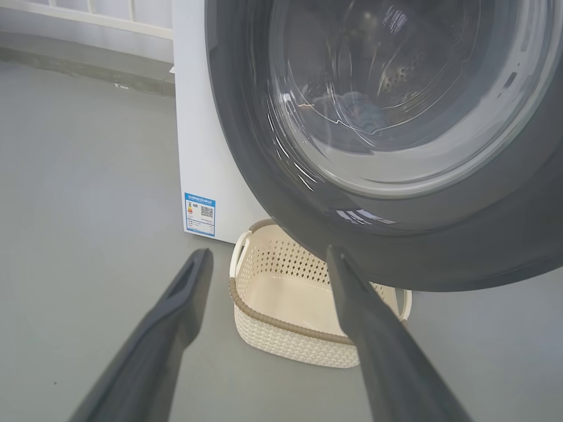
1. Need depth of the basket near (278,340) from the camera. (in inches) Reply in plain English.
I'd say 16 inches.
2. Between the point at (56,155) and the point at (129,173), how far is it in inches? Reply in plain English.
Roughly 8 inches in a straight line.
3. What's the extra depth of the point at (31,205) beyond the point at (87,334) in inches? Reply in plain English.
6 inches farther.
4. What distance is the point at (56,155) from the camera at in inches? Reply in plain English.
29 inches.
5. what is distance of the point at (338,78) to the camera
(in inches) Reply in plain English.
16 inches, roughly.
